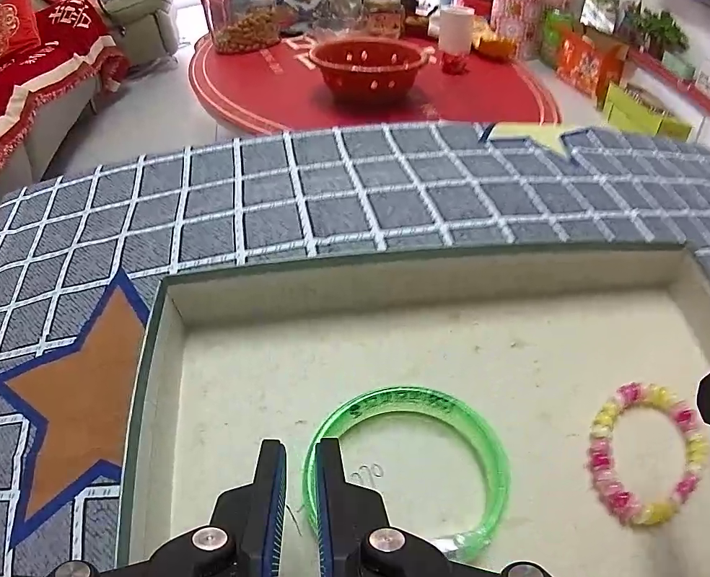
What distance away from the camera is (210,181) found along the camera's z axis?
0.300m

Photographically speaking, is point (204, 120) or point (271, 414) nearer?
point (271, 414)

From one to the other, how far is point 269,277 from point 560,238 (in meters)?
0.181

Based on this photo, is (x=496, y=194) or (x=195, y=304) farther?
(x=496, y=194)

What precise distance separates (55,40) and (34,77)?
454mm

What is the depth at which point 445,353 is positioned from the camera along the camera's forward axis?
7.71 inches

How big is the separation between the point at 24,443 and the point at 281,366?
0.134 meters

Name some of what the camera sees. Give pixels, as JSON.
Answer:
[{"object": "green bangle", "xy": [408, 469]}]

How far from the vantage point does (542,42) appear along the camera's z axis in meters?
2.065

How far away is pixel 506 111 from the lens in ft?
2.133

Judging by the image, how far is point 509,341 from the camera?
0.200 meters

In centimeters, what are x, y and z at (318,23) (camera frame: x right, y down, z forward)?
(-6.8, -64.2, 93.6)

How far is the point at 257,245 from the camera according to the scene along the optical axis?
0.249 meters

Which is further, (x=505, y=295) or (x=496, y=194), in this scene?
(x=496, y=194)

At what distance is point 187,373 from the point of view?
0.189 m

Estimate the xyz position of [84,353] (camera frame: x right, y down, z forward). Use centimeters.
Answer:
(-13.8, 3.1, 19.7)

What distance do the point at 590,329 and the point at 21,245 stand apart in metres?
0.375

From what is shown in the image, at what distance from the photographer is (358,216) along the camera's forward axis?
267 mm
